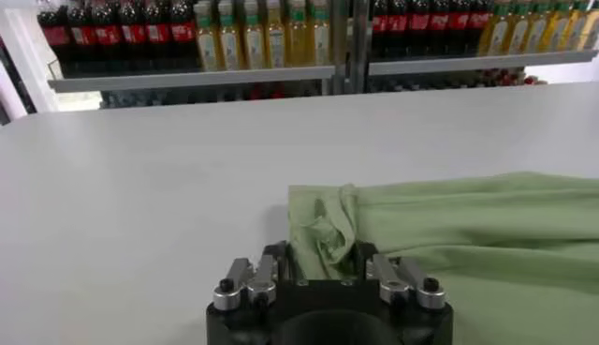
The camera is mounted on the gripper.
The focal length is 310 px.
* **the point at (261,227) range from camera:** 10.4 in
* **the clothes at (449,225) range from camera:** 10.0 in
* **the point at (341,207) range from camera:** 10.6 in
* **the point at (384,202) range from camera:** 11.1 in
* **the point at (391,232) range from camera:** 10.2 in
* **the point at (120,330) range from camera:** 7.5 in
